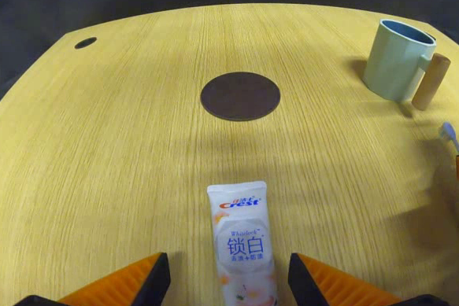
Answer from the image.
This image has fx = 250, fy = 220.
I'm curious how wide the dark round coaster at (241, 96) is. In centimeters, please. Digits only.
9.6
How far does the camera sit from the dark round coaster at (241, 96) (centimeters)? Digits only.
29.4
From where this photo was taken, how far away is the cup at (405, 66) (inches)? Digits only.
9.2
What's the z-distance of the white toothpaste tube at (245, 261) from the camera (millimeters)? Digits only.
148
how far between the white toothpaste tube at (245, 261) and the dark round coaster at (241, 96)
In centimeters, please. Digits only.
21.4
